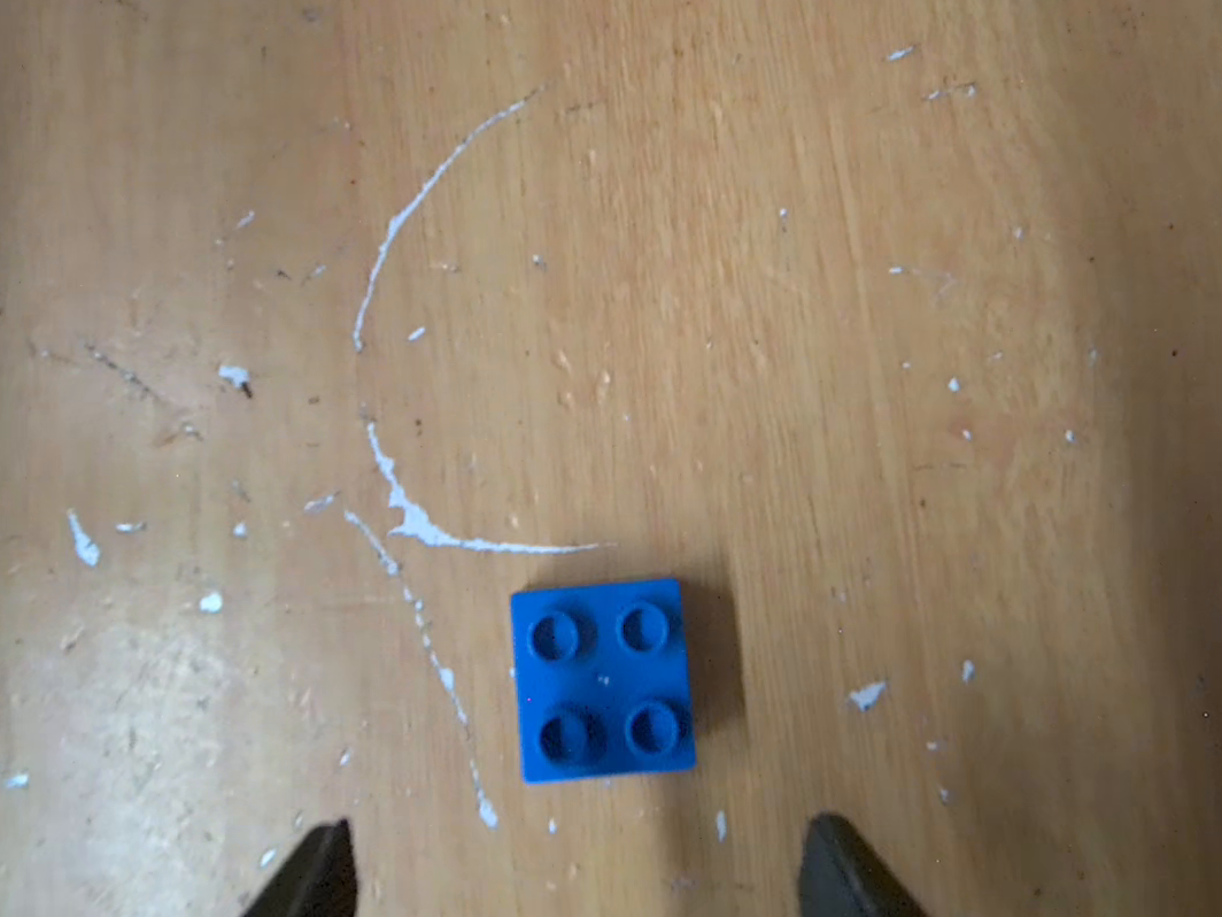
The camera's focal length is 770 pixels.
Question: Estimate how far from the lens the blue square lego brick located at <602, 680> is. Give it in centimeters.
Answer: 13.8 centimeters

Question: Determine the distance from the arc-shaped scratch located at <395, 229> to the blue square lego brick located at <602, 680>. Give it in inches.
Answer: 3.9 inches

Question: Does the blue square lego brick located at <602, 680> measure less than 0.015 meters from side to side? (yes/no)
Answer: no

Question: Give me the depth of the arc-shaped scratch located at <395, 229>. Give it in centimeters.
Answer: 17.2 centimeters

